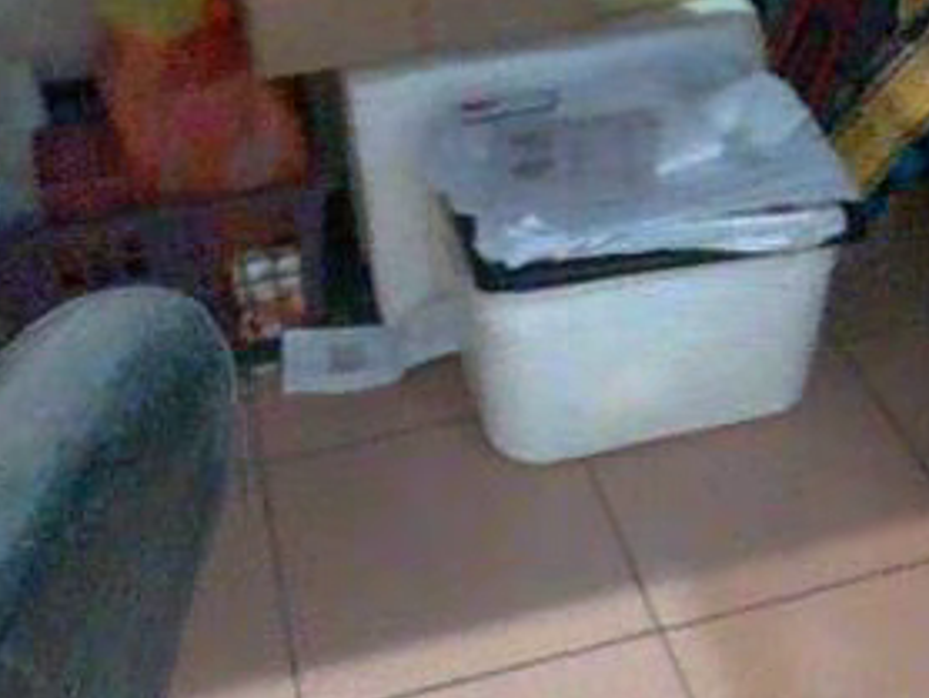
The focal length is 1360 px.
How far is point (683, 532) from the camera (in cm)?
112.2
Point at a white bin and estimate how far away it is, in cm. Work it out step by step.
Position in the image: (623, 362)
Endpoints: (465, 363), (813, 350)
Apparent size = √((813 - 465)² + (363 - 350)²) = 348 px
Actual size ≈ 29.9 cm
Distance from the camera = focal length × actual size / apparent size = 1360 × 29.9 / 348 = 116.9 cm
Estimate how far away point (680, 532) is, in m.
1.122
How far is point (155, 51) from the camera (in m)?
1.135
